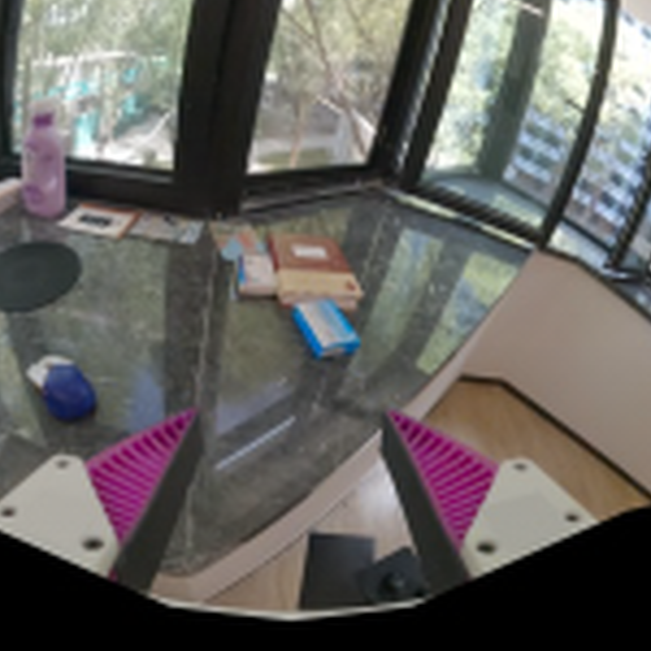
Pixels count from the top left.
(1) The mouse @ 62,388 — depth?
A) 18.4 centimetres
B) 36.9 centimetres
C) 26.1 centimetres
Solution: B) 36.9 centimetres
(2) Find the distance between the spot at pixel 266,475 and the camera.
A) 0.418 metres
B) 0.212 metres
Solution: A) 0.418 metres
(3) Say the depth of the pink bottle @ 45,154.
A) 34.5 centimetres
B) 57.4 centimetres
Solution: B) 57.4 centimetres
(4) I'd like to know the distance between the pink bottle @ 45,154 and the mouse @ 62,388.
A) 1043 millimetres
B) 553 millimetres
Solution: B) 553 millimetres
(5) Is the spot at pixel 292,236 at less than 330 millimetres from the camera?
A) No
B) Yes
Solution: A) No
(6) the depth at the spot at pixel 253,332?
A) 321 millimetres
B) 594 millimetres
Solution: B) 594 millimetres
